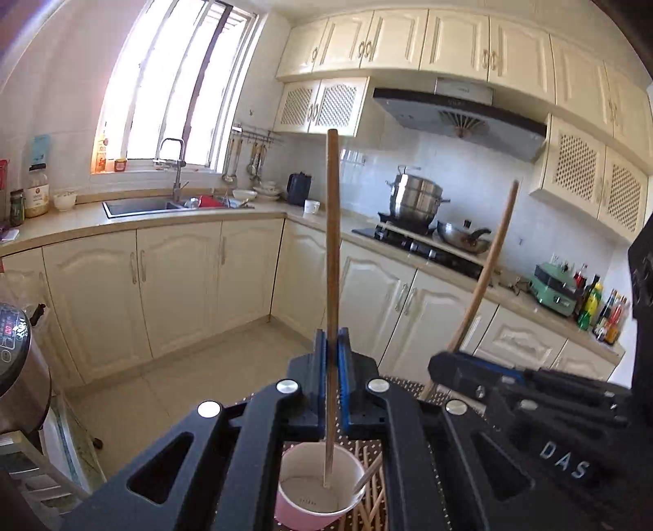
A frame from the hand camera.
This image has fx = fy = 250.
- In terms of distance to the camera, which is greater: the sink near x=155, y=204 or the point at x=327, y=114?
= point at x=327, y=114
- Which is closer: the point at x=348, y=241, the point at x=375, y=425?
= point at x=375, y=425
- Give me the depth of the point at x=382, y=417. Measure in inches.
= 2.8
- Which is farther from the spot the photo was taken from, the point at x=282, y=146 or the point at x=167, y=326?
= point at x=282, y=146
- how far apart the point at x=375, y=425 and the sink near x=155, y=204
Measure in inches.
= 55.5
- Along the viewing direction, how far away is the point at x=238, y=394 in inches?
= 41.4
